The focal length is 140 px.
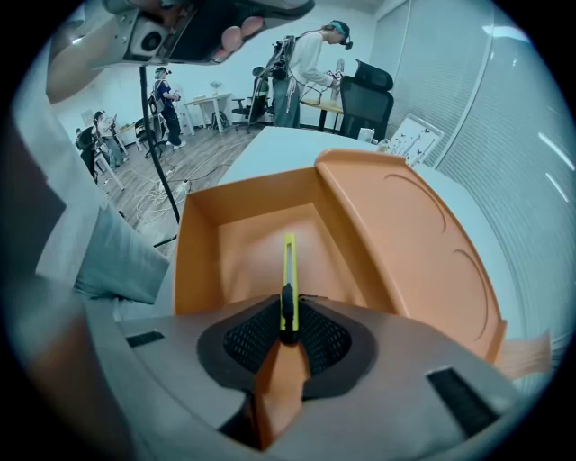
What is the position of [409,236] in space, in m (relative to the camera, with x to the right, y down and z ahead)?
(0.092, 0.007, 0.084)

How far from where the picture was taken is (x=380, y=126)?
0.775 metres

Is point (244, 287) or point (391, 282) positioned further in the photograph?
point (244, 287)

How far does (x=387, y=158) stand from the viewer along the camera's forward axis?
0.135 metres

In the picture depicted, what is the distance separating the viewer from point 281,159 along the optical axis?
0.266 m

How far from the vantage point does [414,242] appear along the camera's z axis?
0.264 feet

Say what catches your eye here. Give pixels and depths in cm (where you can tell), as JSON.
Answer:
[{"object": "orange box", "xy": [193, 261], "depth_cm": 9.4}, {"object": "yellow utility knife", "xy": [289, 280]}]

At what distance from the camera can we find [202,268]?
0.338ft

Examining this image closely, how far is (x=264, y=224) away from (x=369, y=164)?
0.143 metres

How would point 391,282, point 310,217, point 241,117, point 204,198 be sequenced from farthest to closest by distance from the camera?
point 241,117 → point 310,217 → point 204,198 → point 391,282

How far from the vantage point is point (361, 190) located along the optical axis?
10.8 centimetres

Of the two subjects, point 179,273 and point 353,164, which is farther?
point 353,164

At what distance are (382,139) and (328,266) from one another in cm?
125.0

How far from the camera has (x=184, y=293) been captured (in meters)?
0.072

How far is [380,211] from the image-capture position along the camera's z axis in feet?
0.316

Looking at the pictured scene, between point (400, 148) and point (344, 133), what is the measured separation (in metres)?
0.798

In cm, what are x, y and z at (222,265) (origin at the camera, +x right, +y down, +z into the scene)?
(-6.9, 3.9, 13.1)

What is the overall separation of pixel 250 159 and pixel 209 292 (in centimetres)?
25.2
